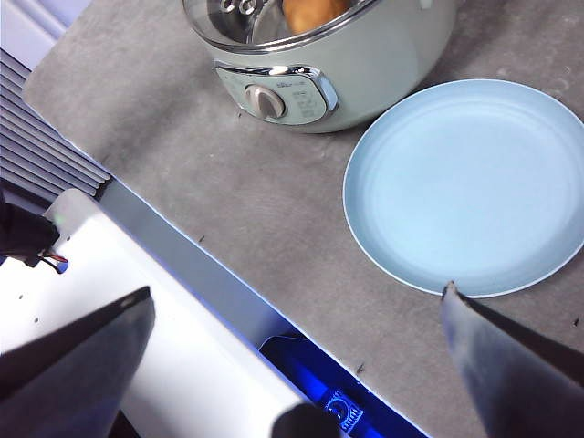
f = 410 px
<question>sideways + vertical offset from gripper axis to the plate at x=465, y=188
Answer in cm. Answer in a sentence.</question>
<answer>In the gripper's frame, pointing the fingers straight at the plate at x=465, y=188 calls for a shift of 14.5 cm to the right and 3.4 cm down.</answer>
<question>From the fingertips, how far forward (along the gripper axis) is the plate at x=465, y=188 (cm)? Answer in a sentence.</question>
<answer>It's 22.8 cm.</answer>
